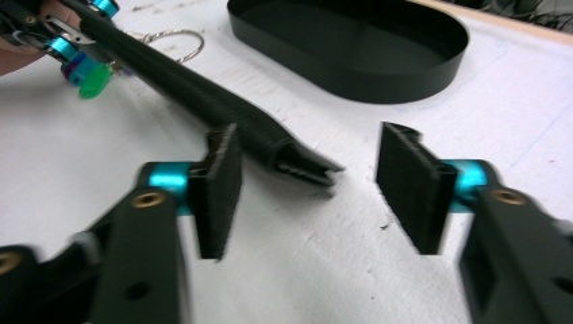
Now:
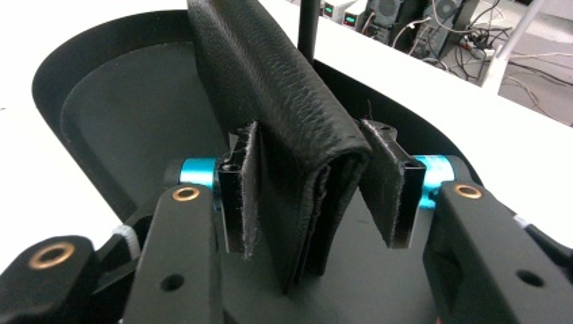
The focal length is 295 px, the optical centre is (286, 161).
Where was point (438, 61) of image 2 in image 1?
hidden
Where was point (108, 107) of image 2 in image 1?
[256, 27]
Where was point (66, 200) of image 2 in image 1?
[247, 58]
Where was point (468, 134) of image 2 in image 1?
[475, 30]
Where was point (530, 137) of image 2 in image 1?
[521, 30]
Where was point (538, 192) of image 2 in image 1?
[515, 51]
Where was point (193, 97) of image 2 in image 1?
[302, 21]
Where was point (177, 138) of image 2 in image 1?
[297, 36]
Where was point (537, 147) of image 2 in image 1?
[524, 34]
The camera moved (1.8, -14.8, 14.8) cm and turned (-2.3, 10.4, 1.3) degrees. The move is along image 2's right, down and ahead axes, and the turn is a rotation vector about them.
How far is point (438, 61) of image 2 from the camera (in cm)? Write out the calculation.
Same point in image 1: hidden, so can't triangulate
Estimated depth ~ 144.1 cm
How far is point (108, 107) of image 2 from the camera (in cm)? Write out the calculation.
Same point in image 1: (256, 27)
Lens distortion: small
Without the rotation = (256, 27) rotated by (2.3, -10.4, -1.3) degrees = (196, 8)
Shift in y = 8 - 107 = -99 px
Pixels from centre = 8 - 161 = -153 px
Depth = (focal length * move down - pixels from centre * move ahead) / shift = (295 * (-14.8) - (-153) * 14.8) / (-99) = (-4366 - (-2264.4)) / (-99) = -2101.6 / (-99) = 21.2 cm
